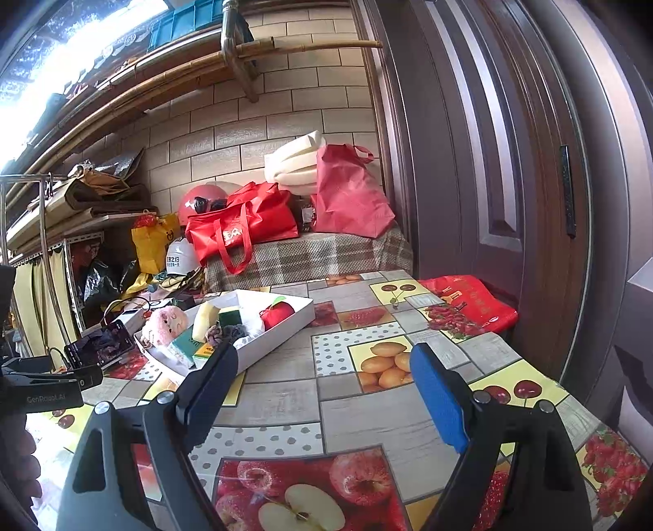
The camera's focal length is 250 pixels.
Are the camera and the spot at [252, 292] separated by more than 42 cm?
yes
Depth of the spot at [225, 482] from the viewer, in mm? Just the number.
164
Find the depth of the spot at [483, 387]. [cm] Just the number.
24.2
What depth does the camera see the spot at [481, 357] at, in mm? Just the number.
294
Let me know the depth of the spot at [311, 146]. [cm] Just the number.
81.0
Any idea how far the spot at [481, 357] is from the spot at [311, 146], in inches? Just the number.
32.2
